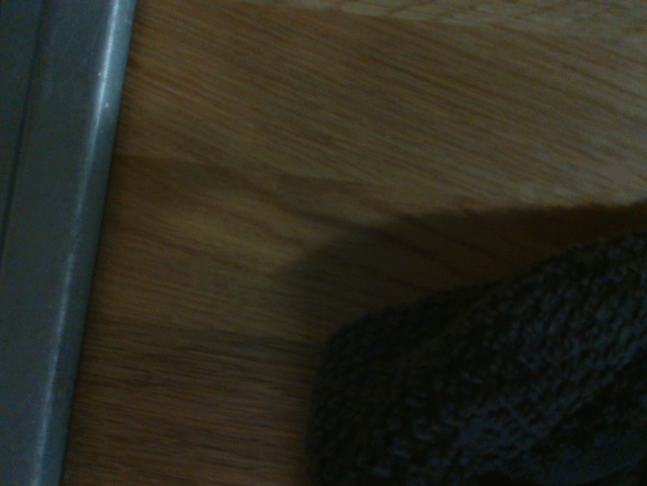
1. Report the depth value at pixel column 460, row 74. In m, please. Round it. Number only.
0.18
2. Along the viewing direction, how far away is pixel column 95, row 281 in m? Round it. Number only.
0.19
3. Guess how far pixel column 52, row 233 is from the lens. In m, please. Round it. Number only.
0.18
4. camera to pixel column 57, row 441 distance pls
In m, please. Round it. Number only.
0.18
5. Find the distance between pixel column 468, row 140 and pixel column 52, row 233. In m, please. Round it. Number only.
0.12
